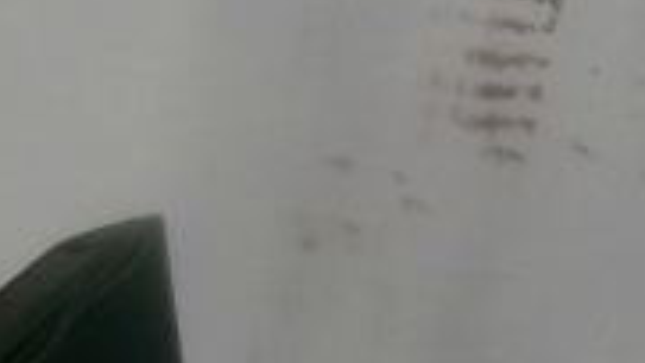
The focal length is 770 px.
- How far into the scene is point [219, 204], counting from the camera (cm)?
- About 29.4 cm
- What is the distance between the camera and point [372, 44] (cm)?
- About 27.8 cm
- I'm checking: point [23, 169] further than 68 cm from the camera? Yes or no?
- No
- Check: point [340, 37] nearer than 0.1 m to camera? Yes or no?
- No
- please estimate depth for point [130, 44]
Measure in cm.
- About 30.3 cm
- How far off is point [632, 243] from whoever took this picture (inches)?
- About 10.0 in
